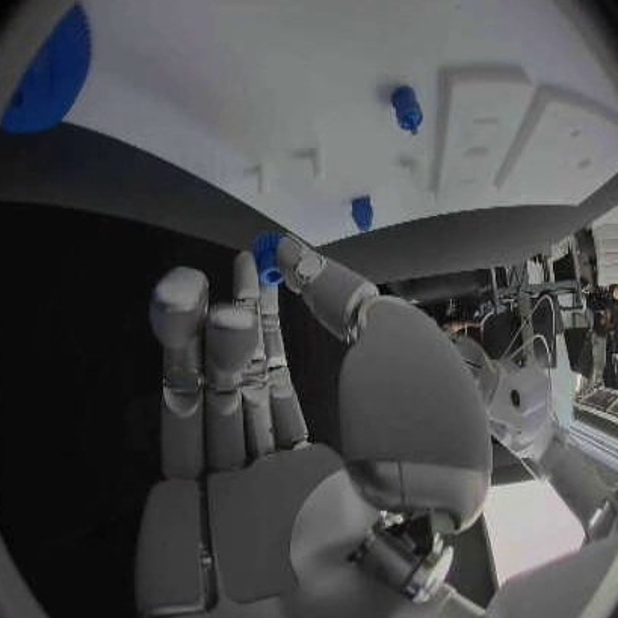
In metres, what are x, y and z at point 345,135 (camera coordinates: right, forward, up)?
(0.023, 0.116, 0.091)

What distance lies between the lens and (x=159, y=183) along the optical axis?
5.16 inches

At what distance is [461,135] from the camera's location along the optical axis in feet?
0.313

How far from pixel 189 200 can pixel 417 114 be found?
0.608 ft

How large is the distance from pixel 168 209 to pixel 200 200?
0.122 ft

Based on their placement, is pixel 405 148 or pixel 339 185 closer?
pixel 405 148

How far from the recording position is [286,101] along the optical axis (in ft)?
0.298

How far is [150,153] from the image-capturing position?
0.099 meters

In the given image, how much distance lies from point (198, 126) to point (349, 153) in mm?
101

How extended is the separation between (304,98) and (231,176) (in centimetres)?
7.8

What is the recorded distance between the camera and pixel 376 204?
0.655 ft

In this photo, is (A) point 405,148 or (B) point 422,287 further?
(B) point 422,287

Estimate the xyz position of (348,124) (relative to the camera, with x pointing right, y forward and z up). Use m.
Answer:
(0.024, 0.107, 0.092)

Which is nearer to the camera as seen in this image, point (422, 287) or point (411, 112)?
point (411, 112)

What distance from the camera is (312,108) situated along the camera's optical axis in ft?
0.315

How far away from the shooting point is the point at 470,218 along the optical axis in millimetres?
218

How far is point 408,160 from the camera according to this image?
13.4cm

